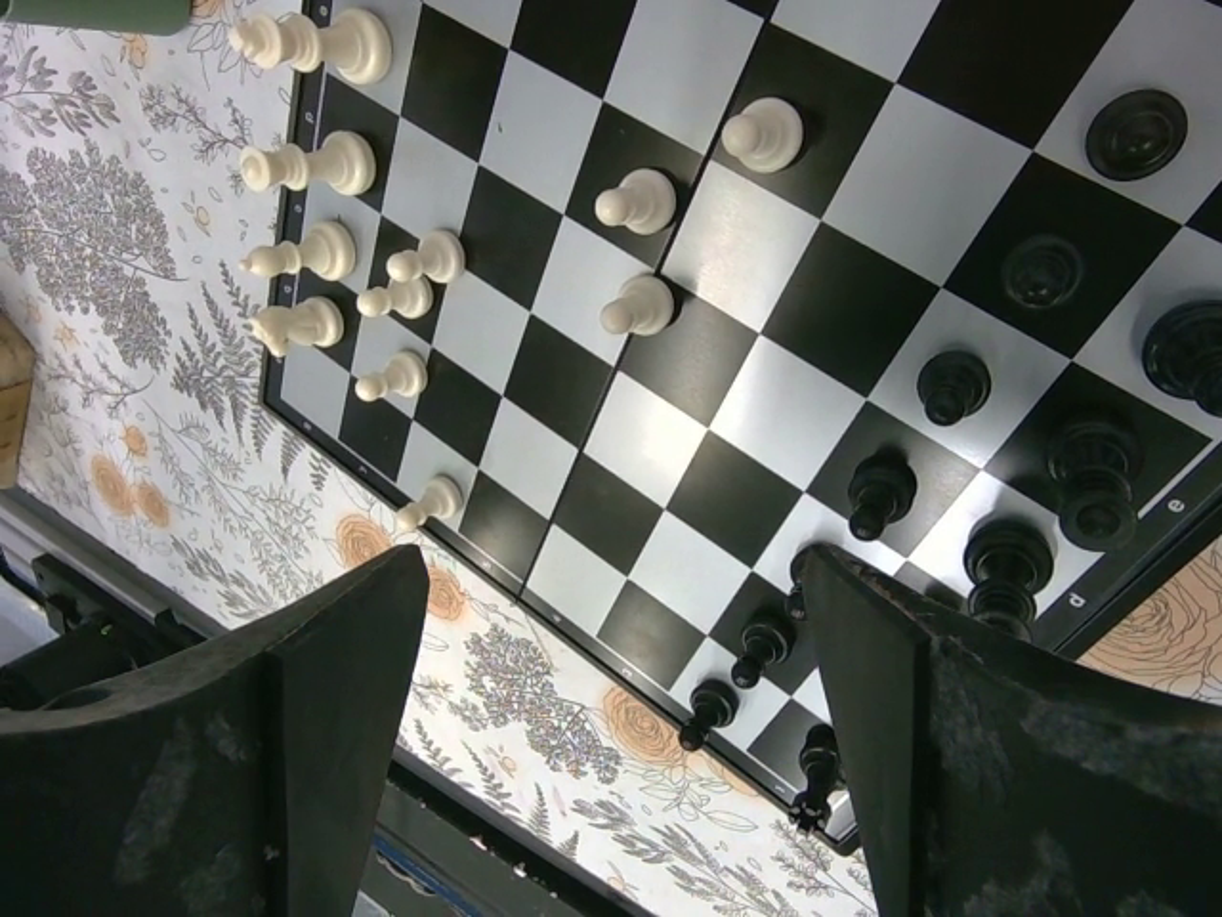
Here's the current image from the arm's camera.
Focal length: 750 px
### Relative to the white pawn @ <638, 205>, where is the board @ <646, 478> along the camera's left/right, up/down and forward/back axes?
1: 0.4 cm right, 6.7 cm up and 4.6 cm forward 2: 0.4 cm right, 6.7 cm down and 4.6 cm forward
2

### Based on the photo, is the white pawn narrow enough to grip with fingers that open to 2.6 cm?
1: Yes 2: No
1

